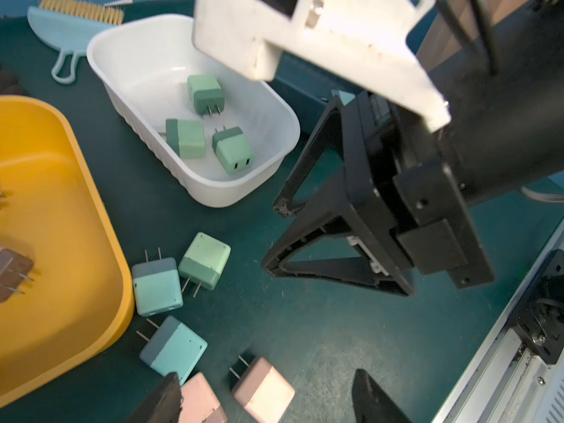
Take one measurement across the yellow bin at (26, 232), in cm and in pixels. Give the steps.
Physical size ≈ 23.9 cm
Edge pixels: (26, 97), (26, 393)
Apparent size = 393 - 97 = 296 px
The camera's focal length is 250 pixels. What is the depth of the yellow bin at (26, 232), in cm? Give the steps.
Depth = focal length * physical size / apparent size = 250 * 23.9 / 296 = 20.2 cm
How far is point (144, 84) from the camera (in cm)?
33.9
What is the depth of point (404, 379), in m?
0.28
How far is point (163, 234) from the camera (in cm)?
27.3
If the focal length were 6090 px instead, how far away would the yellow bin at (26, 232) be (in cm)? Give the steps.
Depth = focal length * physical size / apparent size = 6090 * 23.9 / 296 = 491.7 cm
